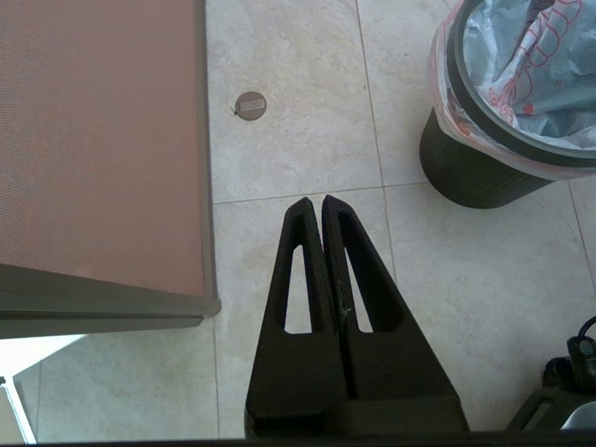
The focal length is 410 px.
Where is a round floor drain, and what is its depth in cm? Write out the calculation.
Position in the image: (250, 104)
Endpoints: (235, 105), (266, 105)
Span in pixels = 266 − 235 = 31 px
Actual span ≈ 5.8 cm
Depth = focal length × actual span / span in pixels = 410 × 5.8 / 31 = 76.7 cm
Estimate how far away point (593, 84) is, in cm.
48.1
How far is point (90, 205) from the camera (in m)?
0.328
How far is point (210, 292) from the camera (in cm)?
66.7
